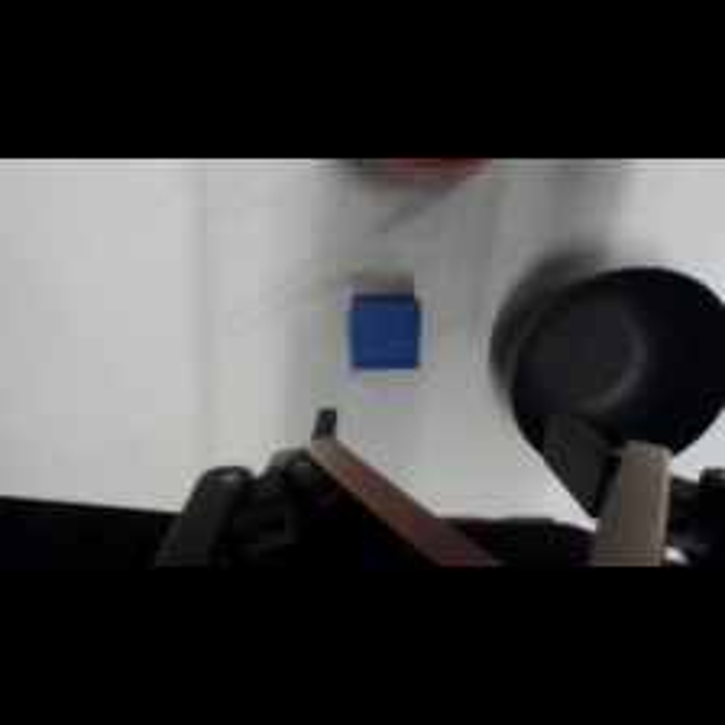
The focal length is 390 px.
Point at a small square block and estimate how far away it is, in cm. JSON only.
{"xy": [386, 331], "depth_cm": 32.1}
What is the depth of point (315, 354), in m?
0.376
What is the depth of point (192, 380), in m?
0.386
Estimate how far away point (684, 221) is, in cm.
33.4
